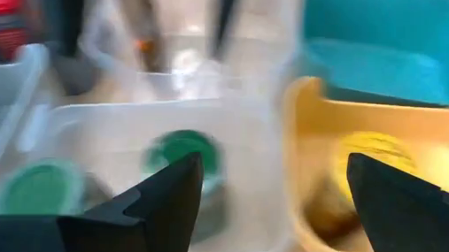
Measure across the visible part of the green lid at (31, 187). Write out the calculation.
Physical size ~ 4.1 cm
Endpoints: (3, 187), (84, 187)
Apparent size = 84 - 3 = 81 px
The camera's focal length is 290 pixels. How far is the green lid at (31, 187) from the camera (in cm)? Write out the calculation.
Distance from the camera = focal length * physical size / apparent size = 290 * 4.1 / 81 = 14.7 cm
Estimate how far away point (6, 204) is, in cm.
14.2
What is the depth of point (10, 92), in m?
0.28
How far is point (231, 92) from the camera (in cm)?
33.5
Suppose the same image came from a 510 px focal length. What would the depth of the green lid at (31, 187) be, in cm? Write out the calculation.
Distance from the camera = focal length * physical size / apparent size = 510 * 4.1 / 81 = 25.8 cm
